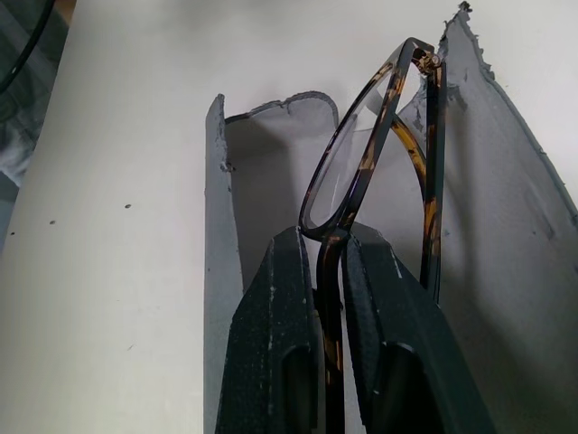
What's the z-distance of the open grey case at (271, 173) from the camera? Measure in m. 0.159 metres
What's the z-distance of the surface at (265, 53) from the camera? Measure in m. 0.207 metres
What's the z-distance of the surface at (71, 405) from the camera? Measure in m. 0.125 metres
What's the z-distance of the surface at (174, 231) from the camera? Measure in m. 0.154 metres
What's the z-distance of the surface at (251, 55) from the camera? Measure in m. 0.208 metres
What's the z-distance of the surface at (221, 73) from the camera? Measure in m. 0.204 metres
